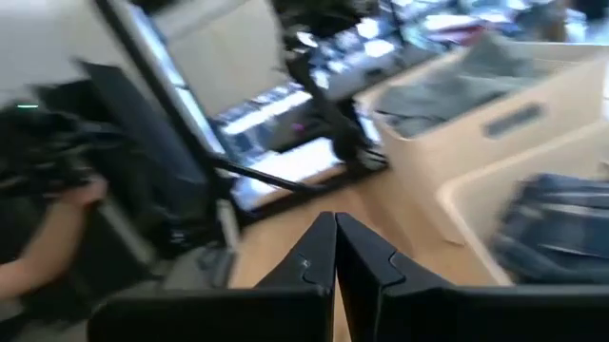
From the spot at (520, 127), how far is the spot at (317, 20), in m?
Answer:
0.351 m.
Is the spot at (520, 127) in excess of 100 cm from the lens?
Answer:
No.
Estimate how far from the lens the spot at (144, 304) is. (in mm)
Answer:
36 mm.
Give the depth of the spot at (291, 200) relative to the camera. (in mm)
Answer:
878 mm.
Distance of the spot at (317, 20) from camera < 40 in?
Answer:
Yes.
